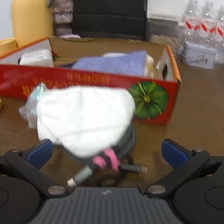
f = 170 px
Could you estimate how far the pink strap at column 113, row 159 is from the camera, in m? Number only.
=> 0.159
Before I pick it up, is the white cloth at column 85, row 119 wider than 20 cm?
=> Nope.
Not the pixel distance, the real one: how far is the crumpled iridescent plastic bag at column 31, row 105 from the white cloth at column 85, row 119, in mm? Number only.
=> 64
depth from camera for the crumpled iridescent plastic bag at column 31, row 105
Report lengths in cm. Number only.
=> 18.0
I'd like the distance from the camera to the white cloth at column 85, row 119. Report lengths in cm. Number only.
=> 17.9
